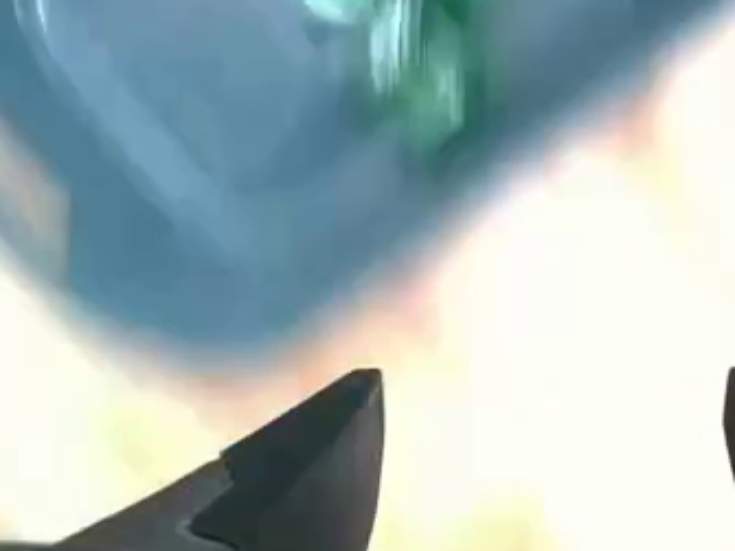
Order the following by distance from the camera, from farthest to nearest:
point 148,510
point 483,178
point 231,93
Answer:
1. point 231,93
2. point 483,178
3. point 148,510

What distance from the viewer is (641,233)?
0.222 metres

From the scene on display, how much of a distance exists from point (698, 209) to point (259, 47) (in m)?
0.145

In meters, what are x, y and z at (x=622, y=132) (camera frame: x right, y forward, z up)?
(0.083, 0.221, 0.046)

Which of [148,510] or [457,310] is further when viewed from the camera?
[457,310]

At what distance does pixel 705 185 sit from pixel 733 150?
0.015 metres

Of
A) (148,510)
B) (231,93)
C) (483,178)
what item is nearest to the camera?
(148,510)

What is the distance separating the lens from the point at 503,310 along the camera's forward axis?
22.6cm

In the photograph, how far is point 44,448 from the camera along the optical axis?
0.237 m

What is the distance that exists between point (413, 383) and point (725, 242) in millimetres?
113

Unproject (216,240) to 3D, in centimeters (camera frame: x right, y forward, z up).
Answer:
(-4.3, 21.9, 1.0)

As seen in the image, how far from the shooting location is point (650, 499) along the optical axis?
234 mm

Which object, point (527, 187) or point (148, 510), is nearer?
point (148, 510)

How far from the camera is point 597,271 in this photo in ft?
0.734

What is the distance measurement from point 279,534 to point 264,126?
16.0 cm

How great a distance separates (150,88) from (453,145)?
8.8 centimetres

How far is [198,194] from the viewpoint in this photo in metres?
0.218

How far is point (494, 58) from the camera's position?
0.203m

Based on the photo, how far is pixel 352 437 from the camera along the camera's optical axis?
8.9 centimetres

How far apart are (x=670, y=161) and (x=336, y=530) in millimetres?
182

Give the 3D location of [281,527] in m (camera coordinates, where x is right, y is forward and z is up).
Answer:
(-0.008, 0.070, -0.024)

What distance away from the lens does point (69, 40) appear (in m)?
0.214

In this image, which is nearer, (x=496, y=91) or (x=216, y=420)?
(x=496, y=91)
